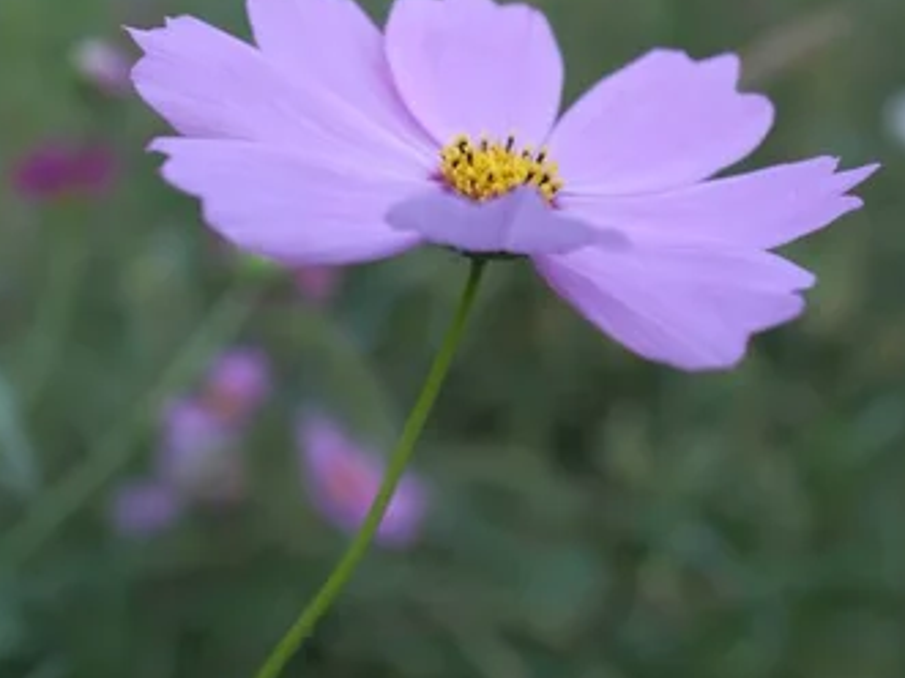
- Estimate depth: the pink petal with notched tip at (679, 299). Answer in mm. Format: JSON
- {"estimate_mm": 272}
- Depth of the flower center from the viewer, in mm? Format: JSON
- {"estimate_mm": 315}
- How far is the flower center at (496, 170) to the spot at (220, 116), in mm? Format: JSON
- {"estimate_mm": 43}
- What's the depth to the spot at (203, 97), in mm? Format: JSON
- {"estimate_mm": 282}
